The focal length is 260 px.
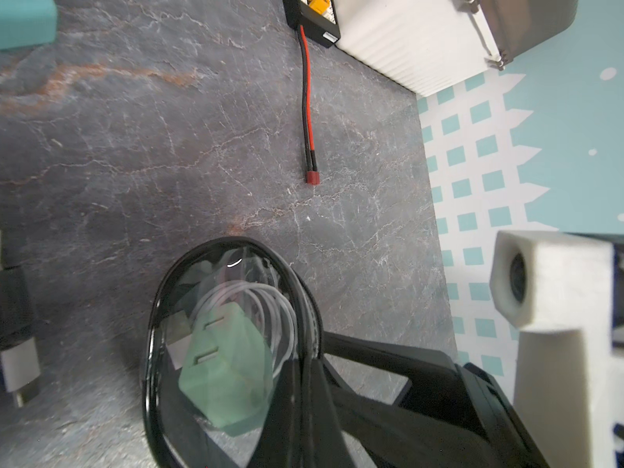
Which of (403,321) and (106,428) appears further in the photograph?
(403,321)

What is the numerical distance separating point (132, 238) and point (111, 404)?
7.4 cm

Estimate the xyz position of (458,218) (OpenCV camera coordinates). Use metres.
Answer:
(0.278, -0.028, 0.517)

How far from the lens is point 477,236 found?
49.6 cm

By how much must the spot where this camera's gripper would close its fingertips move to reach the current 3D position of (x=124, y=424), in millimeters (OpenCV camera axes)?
(-84, 37, 26)

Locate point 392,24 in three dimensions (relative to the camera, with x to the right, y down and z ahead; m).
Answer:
(0.087, -0.214, 0.286)

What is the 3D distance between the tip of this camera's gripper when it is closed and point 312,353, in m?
0.009

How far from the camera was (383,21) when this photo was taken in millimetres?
279

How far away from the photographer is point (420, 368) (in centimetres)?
13.4

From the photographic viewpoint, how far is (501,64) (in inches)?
16.40

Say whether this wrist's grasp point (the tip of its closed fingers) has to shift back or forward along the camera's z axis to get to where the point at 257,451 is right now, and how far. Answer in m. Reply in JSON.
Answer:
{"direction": "back", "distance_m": 0.036}

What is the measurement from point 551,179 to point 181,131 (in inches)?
20.94

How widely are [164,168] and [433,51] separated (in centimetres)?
37.9

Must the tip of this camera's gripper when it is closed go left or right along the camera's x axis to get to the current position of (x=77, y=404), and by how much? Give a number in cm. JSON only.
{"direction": "left", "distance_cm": 9.7}

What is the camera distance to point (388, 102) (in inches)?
16.08

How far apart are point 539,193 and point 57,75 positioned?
0.585 metres

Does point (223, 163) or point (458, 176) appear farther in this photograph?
point (458, 176)

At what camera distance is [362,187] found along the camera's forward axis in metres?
0.317

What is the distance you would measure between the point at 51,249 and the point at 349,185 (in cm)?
25.1

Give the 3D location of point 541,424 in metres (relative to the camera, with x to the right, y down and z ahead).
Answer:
(0.087, 0.068, 0.107)

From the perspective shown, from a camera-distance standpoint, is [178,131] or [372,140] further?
[372,140]

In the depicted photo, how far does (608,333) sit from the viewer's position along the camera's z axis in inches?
3.29

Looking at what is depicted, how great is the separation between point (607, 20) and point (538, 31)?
0.334 feet

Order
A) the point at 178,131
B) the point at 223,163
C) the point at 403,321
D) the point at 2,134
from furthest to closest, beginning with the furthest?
the point at 403,321
the point at 223,163
the point at 178,131
the point at 2,134

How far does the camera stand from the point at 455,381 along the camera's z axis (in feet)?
0.429

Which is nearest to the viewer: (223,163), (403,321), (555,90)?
(223,163)

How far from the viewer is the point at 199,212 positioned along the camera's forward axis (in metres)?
0.162
